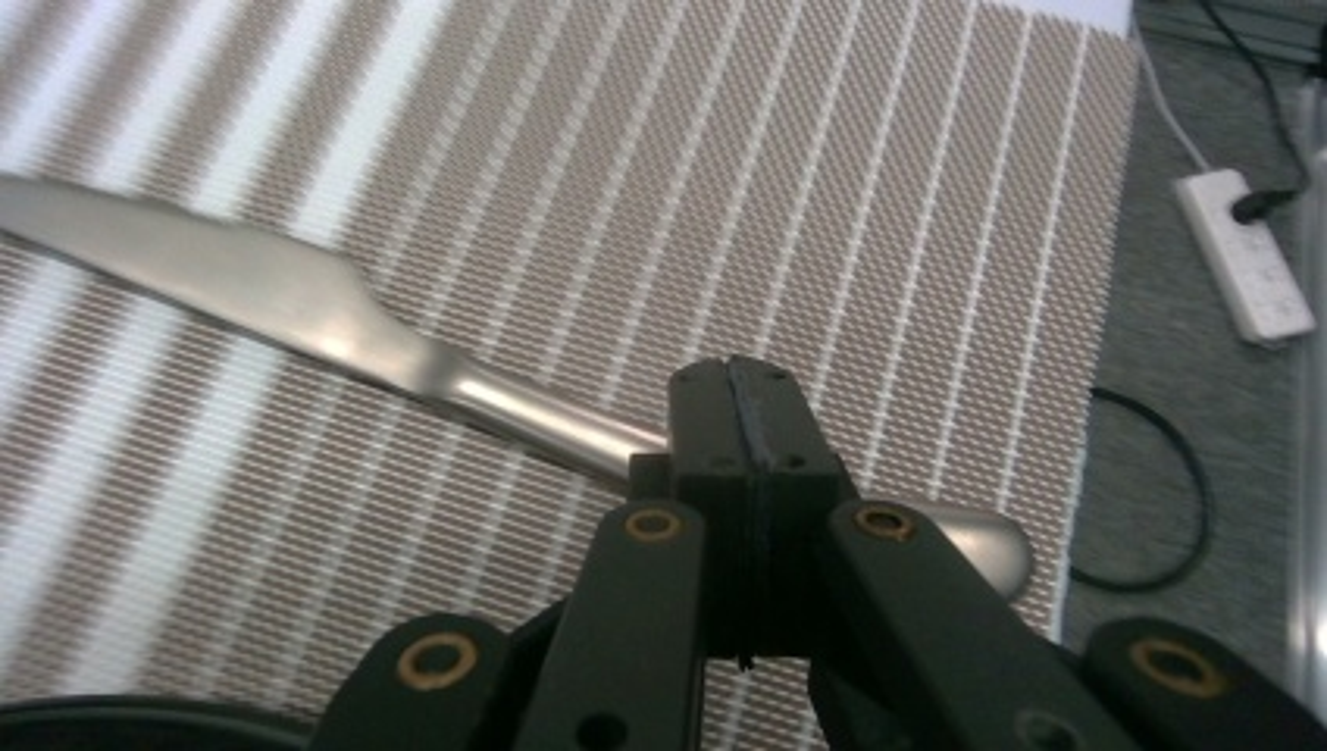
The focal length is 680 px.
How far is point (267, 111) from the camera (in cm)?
14.5
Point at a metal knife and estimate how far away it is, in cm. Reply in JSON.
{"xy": [280, 289], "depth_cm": 13.3}
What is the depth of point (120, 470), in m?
0.13
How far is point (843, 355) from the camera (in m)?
0.13
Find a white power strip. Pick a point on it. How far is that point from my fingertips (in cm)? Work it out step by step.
Where the fingertips would meet: at (716, 414), depth ≈ 11.2 cm
White power strip: at (1265, 298), depth ≈ 86.1 cm
Forward = object depth - fingertip depth = 86.1 - 11.2 = 74.9 cm
Right of the fingertips ≈ 76.1 cm
Down from the fingertips ≈ -10.3 cm
Distance = √(forward² + right² + down²) = √(74.9² + 76.1² + (-10.3)²) = 107.3 cm
